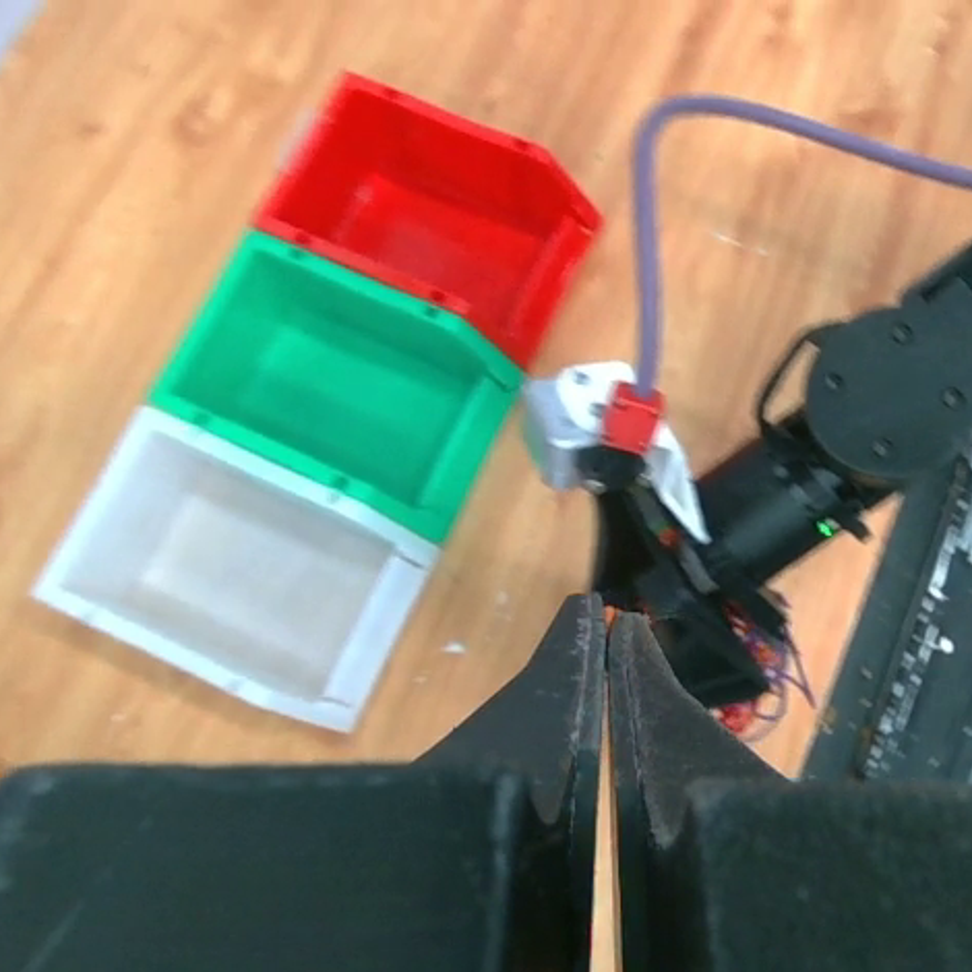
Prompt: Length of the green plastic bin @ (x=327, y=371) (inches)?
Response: 7.2 in

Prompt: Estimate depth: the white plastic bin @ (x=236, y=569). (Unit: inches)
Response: 22.1 in

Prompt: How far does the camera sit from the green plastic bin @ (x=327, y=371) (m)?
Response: 0.591 m

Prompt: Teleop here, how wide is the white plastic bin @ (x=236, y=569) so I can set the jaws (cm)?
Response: 11.8 cm

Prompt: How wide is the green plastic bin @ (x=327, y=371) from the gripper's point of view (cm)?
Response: 11.9 cm

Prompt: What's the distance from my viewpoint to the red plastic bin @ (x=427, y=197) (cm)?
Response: 62.1 cm

